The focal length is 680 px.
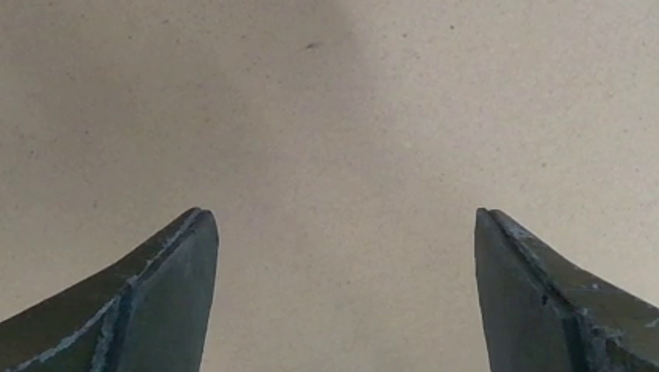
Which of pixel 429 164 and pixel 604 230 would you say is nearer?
pixel 429 164

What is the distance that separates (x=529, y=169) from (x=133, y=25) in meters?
0.14

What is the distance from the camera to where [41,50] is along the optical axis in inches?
8.05

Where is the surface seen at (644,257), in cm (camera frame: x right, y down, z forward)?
(12.4, 2.8, 26.5)

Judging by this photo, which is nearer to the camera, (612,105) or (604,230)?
(612,105)

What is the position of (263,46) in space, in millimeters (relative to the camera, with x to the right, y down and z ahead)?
(-21, -44, 212)

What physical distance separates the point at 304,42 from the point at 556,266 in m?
0.13

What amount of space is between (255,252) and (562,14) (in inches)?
5.24

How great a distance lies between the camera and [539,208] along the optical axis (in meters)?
0.25

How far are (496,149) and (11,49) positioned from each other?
0.16m

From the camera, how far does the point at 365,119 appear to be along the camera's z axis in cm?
22.6

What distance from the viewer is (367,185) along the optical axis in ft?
0.78

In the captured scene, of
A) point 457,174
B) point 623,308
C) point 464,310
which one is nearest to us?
point 623,308

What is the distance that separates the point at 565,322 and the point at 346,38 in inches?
5.64

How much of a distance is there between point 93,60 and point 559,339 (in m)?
0.17

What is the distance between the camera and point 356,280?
25.4 centimetres

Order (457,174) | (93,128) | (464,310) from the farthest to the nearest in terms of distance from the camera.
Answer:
(464,310)
(457,174)
(93,128)

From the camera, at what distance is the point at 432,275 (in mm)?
257

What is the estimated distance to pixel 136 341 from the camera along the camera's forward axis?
9.7cm

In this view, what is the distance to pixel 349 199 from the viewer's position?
0.784 feet

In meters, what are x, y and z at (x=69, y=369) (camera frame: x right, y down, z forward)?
(-0.028, 0.020, 0.075)

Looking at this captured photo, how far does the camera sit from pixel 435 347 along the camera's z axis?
27.1cm

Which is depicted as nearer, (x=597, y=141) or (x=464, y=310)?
(x=597, y=141)
